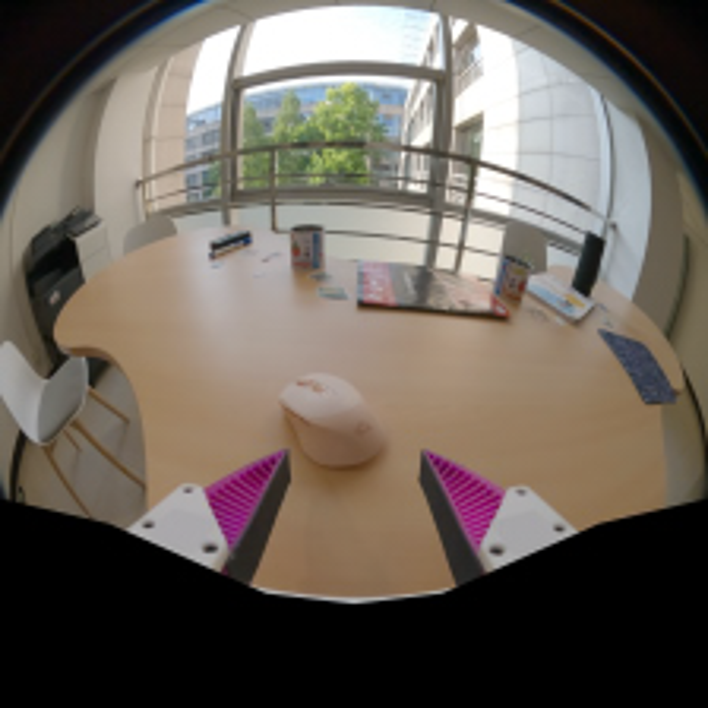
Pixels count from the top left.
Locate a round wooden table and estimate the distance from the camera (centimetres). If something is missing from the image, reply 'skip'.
(x=191, y=349), 33.6 centimeters

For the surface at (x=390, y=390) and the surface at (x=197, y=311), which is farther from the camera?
Probably the surface at (x=197, y=311).

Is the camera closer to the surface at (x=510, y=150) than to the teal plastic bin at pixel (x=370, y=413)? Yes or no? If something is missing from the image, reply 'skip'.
skip

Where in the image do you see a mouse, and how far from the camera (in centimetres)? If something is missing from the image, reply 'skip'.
(x=330, y=418), 22.1 centimeters

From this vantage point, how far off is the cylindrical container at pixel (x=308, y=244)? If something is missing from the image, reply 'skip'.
52.3 centimeters or so.

